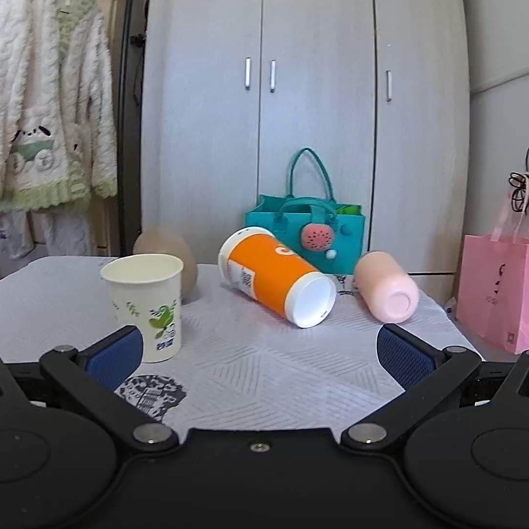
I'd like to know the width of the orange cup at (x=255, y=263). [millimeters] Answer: Probably around 67 mm.
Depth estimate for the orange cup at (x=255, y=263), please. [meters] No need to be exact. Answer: It's about 0.41 m away.
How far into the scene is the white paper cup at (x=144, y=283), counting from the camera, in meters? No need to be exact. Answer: I'd say 0.26 m.
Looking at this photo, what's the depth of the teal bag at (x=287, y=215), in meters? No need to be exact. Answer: Looks like 0.87 m.
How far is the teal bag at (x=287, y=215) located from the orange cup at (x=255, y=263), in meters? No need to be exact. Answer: It comes to 0.47 m.
